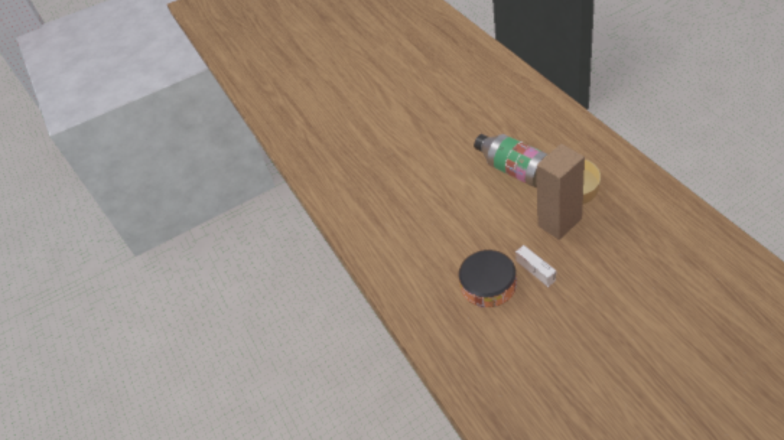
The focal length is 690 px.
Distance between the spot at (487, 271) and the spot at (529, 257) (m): 0.07 m
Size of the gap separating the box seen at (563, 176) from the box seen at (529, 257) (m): 0.06 m
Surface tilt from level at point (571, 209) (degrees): 90°
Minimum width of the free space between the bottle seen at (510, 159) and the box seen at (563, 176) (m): 0.05 m
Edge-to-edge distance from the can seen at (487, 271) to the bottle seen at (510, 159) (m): 0.15 m
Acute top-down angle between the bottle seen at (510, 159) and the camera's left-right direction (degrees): 42°
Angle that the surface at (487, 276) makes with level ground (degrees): 0°
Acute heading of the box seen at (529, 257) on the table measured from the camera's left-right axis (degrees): 52°
